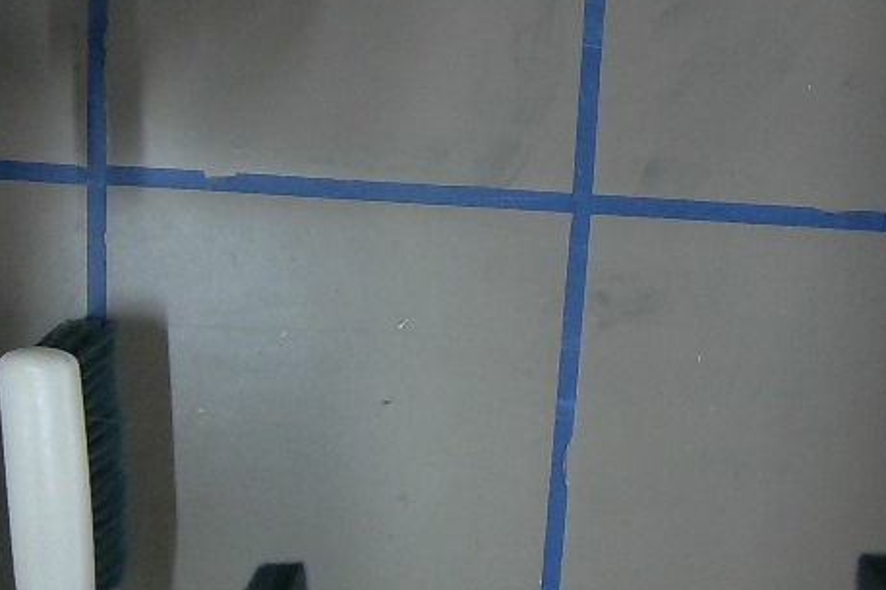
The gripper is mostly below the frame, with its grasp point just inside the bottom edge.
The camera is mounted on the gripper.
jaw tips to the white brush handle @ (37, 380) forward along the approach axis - 0.25 m
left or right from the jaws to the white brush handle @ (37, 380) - Left
